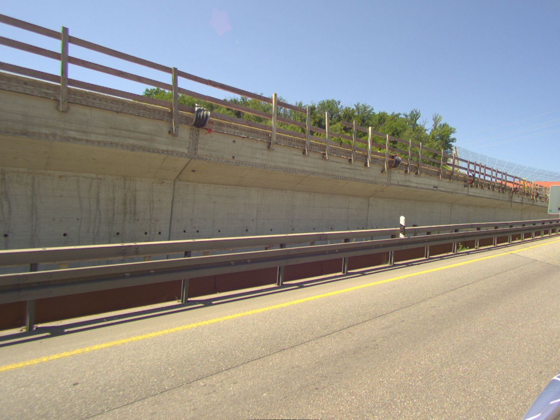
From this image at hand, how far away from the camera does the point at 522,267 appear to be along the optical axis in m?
8.61

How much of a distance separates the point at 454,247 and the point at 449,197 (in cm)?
1131

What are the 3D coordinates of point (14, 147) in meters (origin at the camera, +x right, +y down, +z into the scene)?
(-5.54, -1.26, 7.33)

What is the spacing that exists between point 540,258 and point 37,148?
13.6 metres

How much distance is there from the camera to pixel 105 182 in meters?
9.14

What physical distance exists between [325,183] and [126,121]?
778 centimetres

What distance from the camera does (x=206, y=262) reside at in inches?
440

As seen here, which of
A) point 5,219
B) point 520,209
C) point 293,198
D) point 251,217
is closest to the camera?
point 5,219

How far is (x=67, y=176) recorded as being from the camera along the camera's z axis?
8579mm

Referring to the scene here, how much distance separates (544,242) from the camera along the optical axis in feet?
50.1

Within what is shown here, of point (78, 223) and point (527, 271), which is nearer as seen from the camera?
point (527, 271)

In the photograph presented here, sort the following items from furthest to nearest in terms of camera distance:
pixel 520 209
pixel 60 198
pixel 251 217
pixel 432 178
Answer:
pixel 520 209 → pixel 432 178 → pixel 251 217 → pixel 60 198

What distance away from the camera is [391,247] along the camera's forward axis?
8.77 m

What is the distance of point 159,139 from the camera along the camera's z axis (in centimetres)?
896

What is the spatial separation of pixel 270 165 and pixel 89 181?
17.2ft

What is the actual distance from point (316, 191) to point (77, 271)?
8.90 m

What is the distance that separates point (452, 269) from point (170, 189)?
791 cm

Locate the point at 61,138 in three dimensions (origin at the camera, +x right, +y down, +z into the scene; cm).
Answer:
(-472, -150, 758)

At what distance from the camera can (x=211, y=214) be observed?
11213 millimetres

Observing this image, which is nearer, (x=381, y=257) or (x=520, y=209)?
(x=381, y=257)

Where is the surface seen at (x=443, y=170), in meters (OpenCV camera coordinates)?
(9.38, -2.18, 19.69)

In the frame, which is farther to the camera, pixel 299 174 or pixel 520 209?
pixel 520 209

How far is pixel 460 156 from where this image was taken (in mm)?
21204
